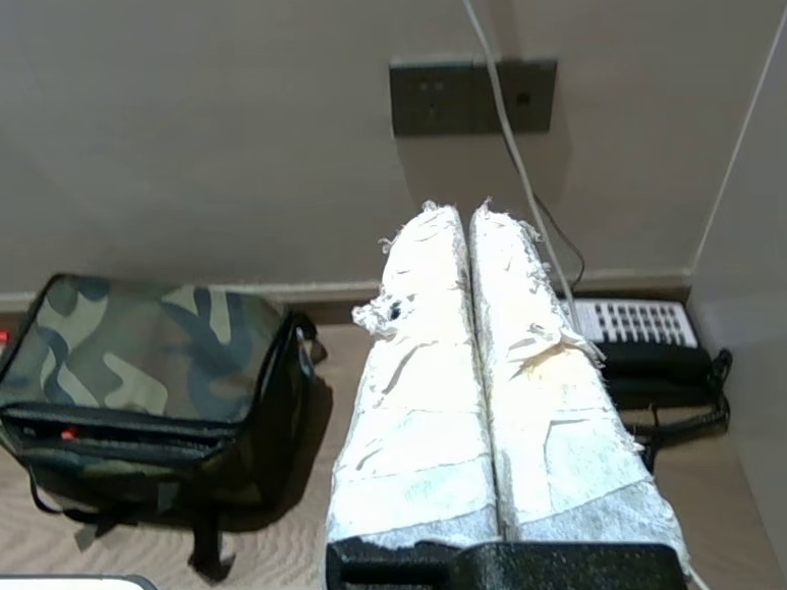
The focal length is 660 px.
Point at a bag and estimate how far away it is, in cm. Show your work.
Location: (146, 363)
Endpoints: (5, 348), (298, 458)
Span in the image = √((298 − 5)² + (458 − 348)²) = 313 px
Actual span ≈ 35.8 cm
Depth = focal length × actual span / span in the image = 660 × 35.8 / 313 = 75.5 cm
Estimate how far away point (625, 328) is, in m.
0.88
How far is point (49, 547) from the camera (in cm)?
75.2
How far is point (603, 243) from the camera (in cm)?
87.4
